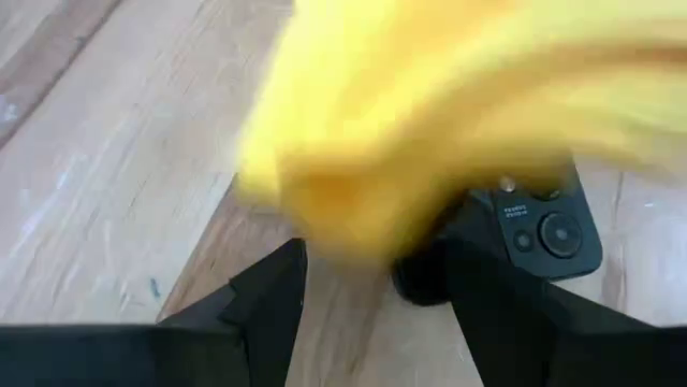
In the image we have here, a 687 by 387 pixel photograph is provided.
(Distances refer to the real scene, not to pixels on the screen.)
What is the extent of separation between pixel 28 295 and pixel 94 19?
0.347 feet

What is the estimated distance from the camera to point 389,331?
0.115 metres

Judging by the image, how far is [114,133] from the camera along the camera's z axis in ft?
0.405

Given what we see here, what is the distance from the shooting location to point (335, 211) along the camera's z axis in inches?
3.41

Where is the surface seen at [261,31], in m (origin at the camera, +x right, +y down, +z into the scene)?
(-0.037, -0.071, 0.149)

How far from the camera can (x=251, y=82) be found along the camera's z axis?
5.54 inches

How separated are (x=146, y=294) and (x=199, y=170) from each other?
4.5 cm

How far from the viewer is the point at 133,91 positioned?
130 millimetres

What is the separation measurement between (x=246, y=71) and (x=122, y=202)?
6.8cm

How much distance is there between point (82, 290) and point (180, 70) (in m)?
0.087

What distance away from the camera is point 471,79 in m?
0.078

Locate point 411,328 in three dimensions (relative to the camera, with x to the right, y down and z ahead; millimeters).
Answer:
(22, 44, 116)

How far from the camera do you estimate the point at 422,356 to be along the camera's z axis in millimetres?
116

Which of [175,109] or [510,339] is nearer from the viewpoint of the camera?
[510,339]

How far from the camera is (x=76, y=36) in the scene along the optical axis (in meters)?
0.133

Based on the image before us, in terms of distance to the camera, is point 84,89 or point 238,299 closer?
point 238,299

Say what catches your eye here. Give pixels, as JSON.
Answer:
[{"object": "blurred cloth", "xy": [451, 108]}]

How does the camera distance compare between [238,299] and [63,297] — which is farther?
[63,297]
